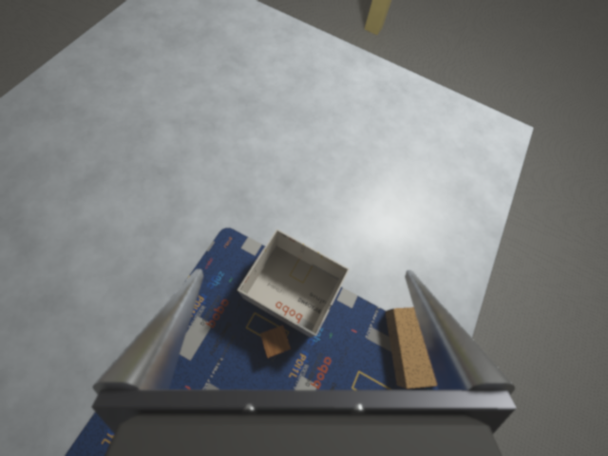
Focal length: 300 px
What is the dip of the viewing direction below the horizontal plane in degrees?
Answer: 68
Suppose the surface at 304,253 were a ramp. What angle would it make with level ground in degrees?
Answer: 90
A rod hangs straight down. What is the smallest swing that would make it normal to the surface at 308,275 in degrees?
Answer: 0
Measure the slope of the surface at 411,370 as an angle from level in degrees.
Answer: 0
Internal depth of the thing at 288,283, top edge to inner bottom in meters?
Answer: 0.077
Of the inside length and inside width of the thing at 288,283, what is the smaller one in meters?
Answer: 0.100
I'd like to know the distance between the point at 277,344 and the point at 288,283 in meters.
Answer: 0.100
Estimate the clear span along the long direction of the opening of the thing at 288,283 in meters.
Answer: 0.118
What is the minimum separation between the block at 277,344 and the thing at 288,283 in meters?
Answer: 0.007
